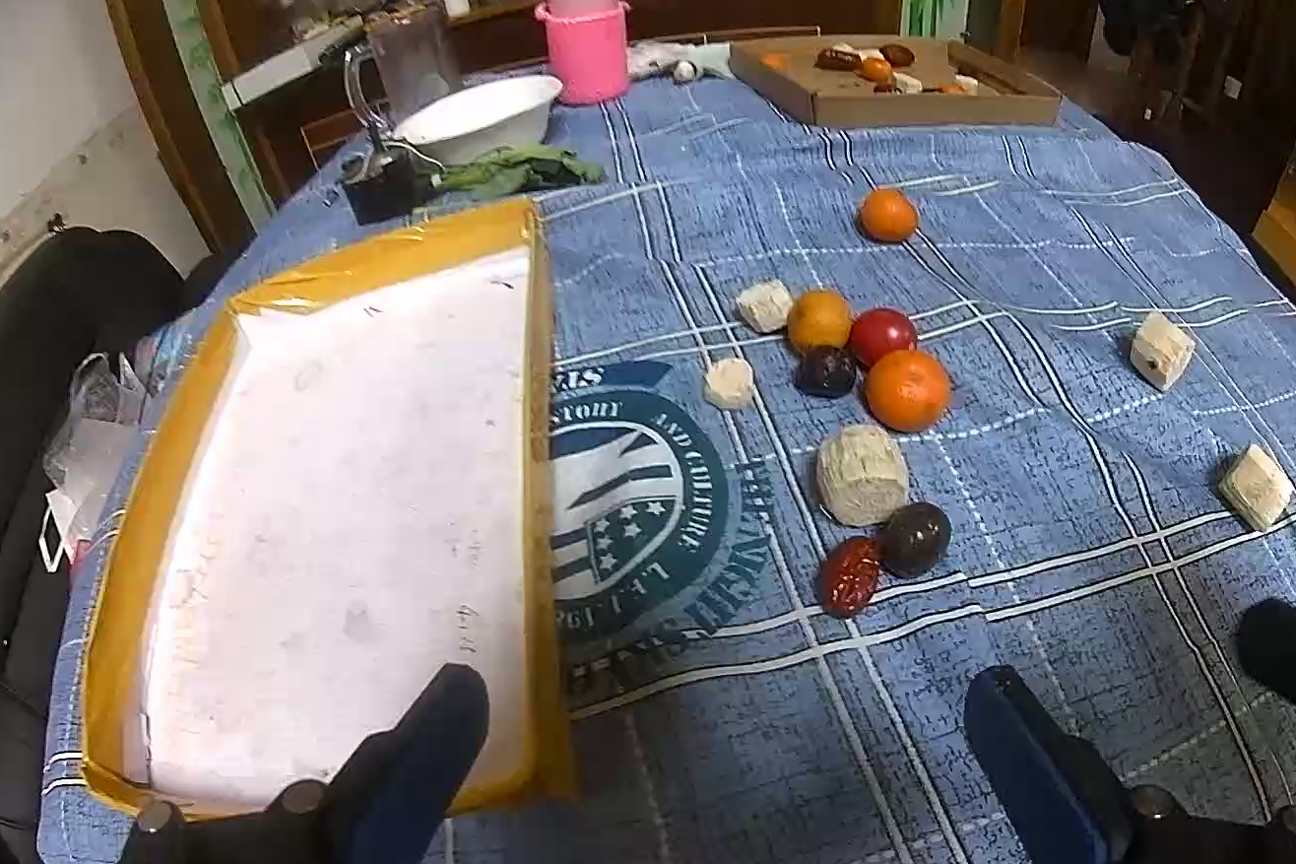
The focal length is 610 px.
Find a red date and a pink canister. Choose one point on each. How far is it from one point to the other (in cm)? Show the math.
Red date: pixel (849, 576), depth ~ 19.6 cm
Pink canister: pixel (586, 42), depth ~ 44.2 cm
Offset in the image plane ~ 48.5 cm
Depth offset = 44.2 - 19.6 = 24.6 cm
Straight-line distance = sqrt(offset in the image plane**2 + depth offset**2) = sqrt(48.5**2 + 24.6**2) = 54.4 cm
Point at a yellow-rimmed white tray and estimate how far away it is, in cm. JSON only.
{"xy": [532, 451], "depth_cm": 20.5}
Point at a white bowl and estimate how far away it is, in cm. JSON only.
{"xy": [478, 111], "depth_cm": 43.6}
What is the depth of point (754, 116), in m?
0.461
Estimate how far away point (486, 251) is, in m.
0.324
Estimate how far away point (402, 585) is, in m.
0.213
